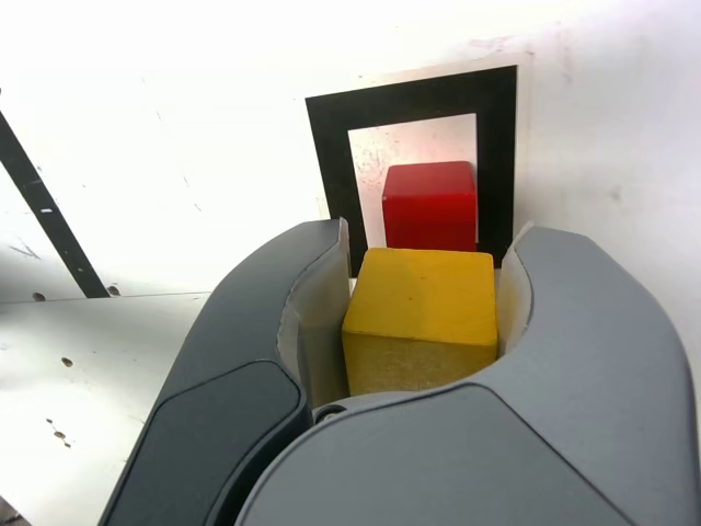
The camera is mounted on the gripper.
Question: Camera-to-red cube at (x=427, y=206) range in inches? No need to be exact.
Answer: 7 in.

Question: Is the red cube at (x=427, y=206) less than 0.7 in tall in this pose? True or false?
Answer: False.

